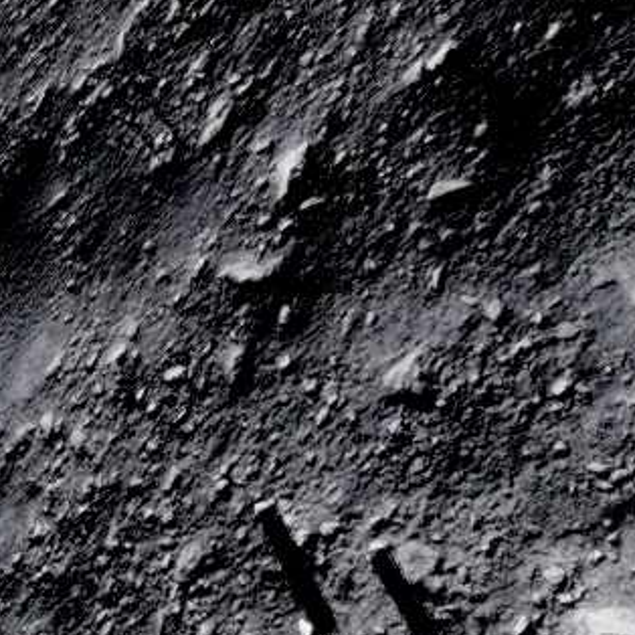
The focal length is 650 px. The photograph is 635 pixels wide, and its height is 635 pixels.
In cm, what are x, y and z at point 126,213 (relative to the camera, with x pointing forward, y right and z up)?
(183, -57, 31)

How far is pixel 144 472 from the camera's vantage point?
4.82ft

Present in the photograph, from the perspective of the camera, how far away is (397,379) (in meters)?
1.21

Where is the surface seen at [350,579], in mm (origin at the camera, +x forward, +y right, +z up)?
(1145, 44, -437)

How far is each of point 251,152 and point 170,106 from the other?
0.44 metres

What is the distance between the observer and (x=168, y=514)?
139 centimetres

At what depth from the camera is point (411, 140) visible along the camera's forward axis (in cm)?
136

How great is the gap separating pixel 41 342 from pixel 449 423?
50.2 inches

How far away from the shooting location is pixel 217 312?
1504mm

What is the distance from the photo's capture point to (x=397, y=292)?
1.27 meters

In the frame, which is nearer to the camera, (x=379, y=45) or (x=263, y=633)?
(x=263, y=633)

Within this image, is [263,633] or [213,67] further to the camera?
[213,67]

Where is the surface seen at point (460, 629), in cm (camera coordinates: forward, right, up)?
(104, 20, -46)

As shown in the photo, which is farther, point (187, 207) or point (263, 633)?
point (187, 207)

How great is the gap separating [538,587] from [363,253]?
645 mm

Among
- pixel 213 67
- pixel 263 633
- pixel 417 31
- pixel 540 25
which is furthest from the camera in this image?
pixel 213 67

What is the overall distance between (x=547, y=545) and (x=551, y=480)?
9cm

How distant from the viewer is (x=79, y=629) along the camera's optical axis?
1.42 m

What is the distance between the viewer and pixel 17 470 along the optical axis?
1726 millimetres

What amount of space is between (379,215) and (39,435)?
111 centimetres

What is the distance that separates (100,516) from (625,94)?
137cm

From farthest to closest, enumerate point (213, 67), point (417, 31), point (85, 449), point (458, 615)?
point (213, 67), point (85, 449), point (417, 31), point (458, 615)

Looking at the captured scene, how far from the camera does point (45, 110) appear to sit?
232cm
